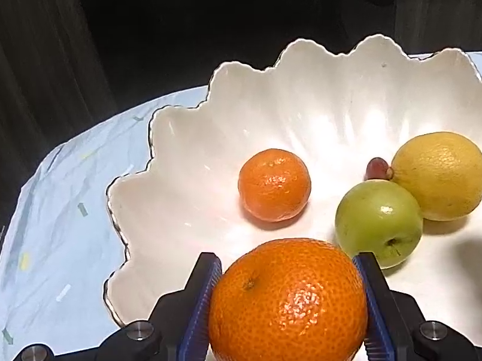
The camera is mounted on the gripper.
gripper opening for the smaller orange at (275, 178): 0.044 m.
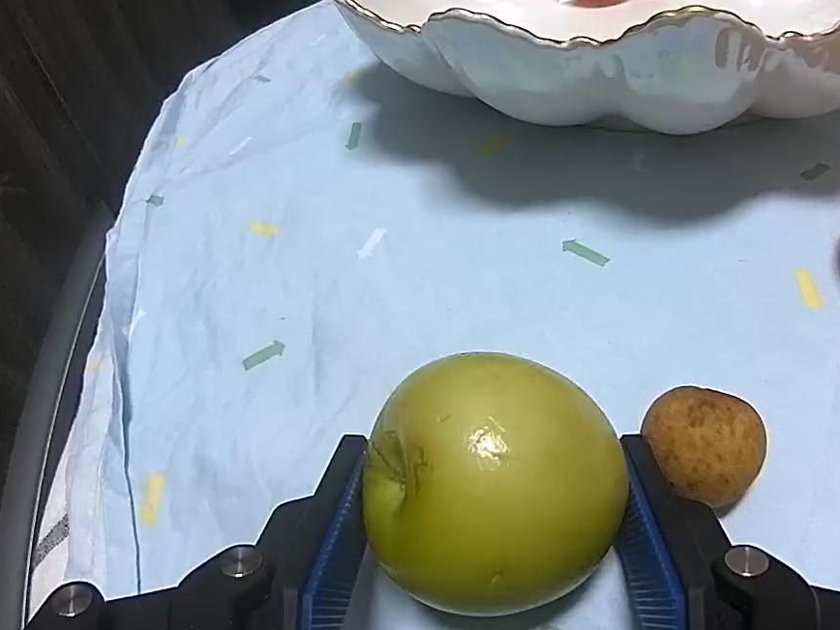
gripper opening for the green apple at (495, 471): 0.044 m.
